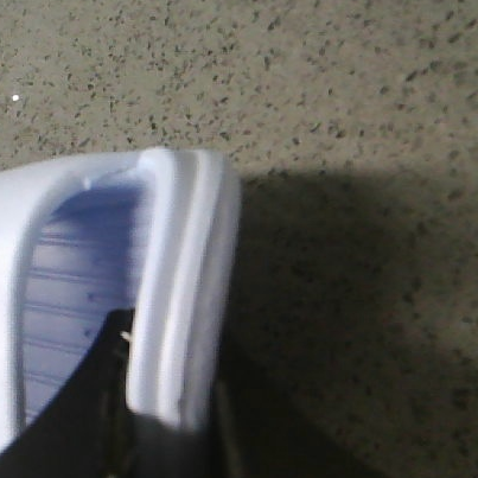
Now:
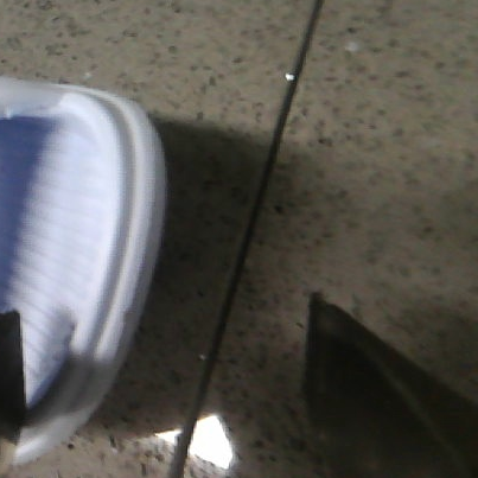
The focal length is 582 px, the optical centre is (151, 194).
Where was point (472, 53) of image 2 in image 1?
out of view
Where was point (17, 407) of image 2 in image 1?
on the gripper
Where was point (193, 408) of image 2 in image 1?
out of view
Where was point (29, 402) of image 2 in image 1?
on the gripper
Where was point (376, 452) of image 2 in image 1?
on the gripper
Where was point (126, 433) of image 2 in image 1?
out of view
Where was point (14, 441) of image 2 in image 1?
on the gripper
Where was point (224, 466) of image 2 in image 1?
out of view
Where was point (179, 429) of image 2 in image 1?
out of view
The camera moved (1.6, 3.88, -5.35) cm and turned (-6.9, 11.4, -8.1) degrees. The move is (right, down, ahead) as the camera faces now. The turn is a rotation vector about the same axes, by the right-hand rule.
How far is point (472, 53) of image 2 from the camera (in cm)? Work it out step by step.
Same point in image 1: out of view, so can't triangulate
Estimated depth ≈ 16.7 cm
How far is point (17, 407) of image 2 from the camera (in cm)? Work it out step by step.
Same point in image 1: it moves with the camera, so can't triangulate
Estimated depth ≈ 11.0 cm
